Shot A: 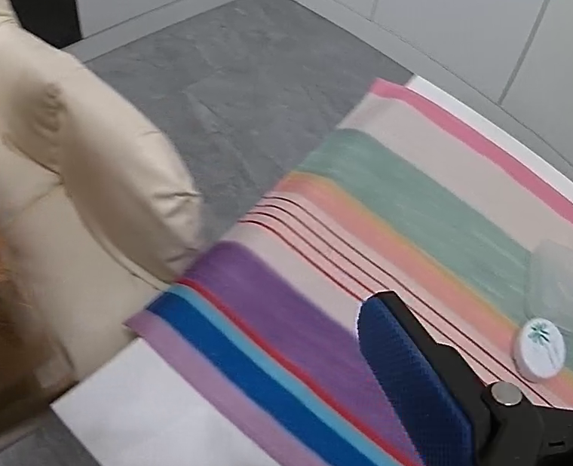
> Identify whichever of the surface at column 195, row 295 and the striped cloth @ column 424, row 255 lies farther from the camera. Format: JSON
{"answer": "striped cloth @ column 424, row 255"}
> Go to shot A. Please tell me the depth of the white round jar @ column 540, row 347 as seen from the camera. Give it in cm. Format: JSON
{"answer_cm": 36.1}
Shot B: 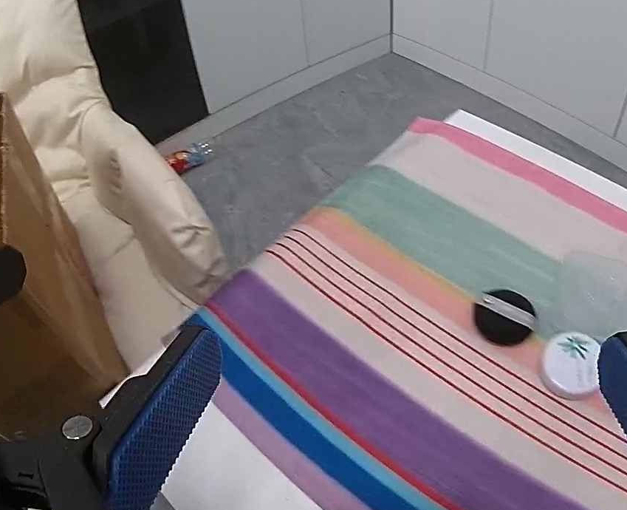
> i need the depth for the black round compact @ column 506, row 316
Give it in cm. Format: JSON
{"answer_cm": 35.1}
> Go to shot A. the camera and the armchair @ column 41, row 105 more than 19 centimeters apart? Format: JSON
{"answer": true}
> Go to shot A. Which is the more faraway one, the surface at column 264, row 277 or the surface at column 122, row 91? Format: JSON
{"answer": "surface at column 122, row 91"}
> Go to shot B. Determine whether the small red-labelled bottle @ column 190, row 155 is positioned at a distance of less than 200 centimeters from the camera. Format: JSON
{"answer": true}
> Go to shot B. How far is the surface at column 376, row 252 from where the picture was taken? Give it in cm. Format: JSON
{"answer_cm": 43.0}
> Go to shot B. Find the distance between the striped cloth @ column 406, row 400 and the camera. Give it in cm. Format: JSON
{"answer_cm": 33.7}
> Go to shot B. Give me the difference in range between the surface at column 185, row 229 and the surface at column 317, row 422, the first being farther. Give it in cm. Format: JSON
{"answer_cm": 8.3}
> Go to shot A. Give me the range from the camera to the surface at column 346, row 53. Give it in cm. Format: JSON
{"answer_cm": 134.7}
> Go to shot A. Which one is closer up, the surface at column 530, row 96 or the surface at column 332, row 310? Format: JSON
{"answer": "surface at column 332, row 310"}
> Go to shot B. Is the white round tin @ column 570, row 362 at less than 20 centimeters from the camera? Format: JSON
{"answer": false}
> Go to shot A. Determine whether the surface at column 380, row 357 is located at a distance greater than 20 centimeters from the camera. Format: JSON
{"answer": false}
